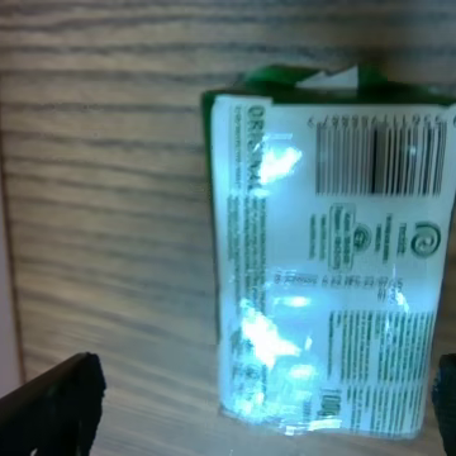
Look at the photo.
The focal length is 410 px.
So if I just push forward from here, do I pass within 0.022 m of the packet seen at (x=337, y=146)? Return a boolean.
False
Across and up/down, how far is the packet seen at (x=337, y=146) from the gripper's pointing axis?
Right: 0.015 m, up: 0.051 m
